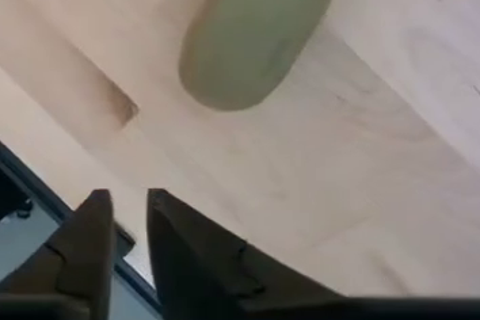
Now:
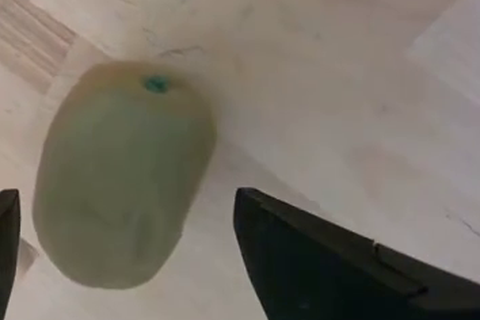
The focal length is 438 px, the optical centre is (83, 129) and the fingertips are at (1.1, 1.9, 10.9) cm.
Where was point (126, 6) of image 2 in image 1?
out of view
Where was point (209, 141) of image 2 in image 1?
[325, 6]
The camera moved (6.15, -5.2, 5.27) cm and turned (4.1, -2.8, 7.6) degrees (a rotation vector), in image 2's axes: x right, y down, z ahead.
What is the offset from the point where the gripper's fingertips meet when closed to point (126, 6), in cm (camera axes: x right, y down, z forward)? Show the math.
In image 1: out of view, so can't triangulate
Depth ≈ 12.9 cm
Right of the camera = (x - centre x) × depth / focal length = (126 - 83) × 12.9 / 438 = 1.3 cm
Down from the camera = (y - centre y) × depth / focal length = (6 - 129) × 12.9 / 438 = -3.6 cm
From the fingertips = (right, down, depth) - fingertips = (1.3, -3.6, 12.9) - (1.1, 1.9, 10.9) = (0.2, -5.5, 2.0) cm
Between the fingers? no
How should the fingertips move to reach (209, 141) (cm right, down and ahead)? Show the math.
In image 1: (325, 6)
Lens distortion: small
Corrected for the turn = (325, 6) rotated by (-4.1, 2.8, -7.6) degrees = (332, 4)
Parallax in y = 4 - 141 = -137 px
Pixels from centre = 4 - 129 = -125 px
Depth = (focal length × move down - pixels from centre × move ahead) / parallax = (438 × (-5.2) - (-125) × 5.27) / (-137) = (-2277.6 - (-658.75)) / (-137) = -1618.85 / (-137) = 11.8 cm
Right of the camera = (x - centre x) × depth / focal length = (209 - 83) × 11.8 / 438 = 3.4 cm
Down from the camera = (y - centre y) × depth / focal length = (141 - 129) × 11.8 / 438 = 0.3 cm
From the fingertips = (right, down, depth) - fingertips = (3.4, 0.3, 11.8) - (1.1, 1.9, 10.9) = (2.3, -1.6, 0.9) cm
Between the fingers? maybe
